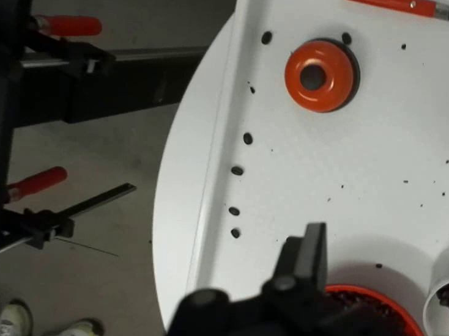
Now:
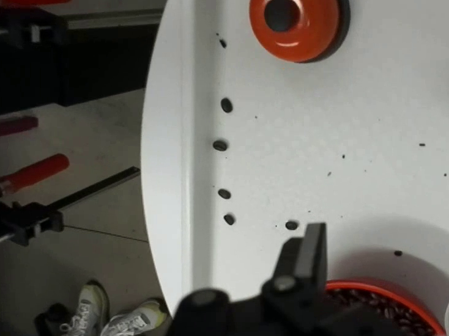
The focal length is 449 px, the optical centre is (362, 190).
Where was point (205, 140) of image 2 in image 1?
[226, 165]
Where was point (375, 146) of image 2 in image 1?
[369, 180]
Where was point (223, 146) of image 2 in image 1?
[240, 171]
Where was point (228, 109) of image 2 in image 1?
[249, 142]
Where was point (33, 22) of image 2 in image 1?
[90, 56]
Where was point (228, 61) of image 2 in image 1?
[254, 104]
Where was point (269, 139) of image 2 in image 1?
[281, 168]
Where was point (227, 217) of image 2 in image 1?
[233, 231]
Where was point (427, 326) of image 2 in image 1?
[403, 322]
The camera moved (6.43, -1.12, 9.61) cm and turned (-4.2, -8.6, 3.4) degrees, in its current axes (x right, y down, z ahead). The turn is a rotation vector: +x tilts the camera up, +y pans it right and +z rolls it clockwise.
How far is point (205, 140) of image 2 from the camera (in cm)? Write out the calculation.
In image 1: (226, 165)
Lens distortion: small
With the camera's turn undone = (226, 165) rotated by (4.2, 8.6, -3.4) degrees = (294, 139)
Parallax in x = 294 - 205 = 89 px
Pixels from centre = 294 - 362 = -68 px
Depth = (focal length * move right - pixels from centre * move ahead) / parallax = (449 * 6.43 - (-68) * 9.61) / 89 = (2887.07 - (-653.48)) / 89 = 3540.55 / 89 = 39.8 cm
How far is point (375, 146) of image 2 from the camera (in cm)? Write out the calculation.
In image 1: (369, 180)
Lens distortion: small
With the camera's turn undone = (369, 180) rotated by (4.2, 8.6, -3.4) degrees = (436, 144)
Parallax in x = 436 - 375 = 61 px
Pixels from centre = 436 - 362 = 74 px
Depth = (focal length * move right - pixels from centre * move ahead) / parallax = (449 * 6.43 - 74 * 9.61) / 61 = (2887.07 - 711.14) / 61 = 2175.93 / 61 = 35.7 cm
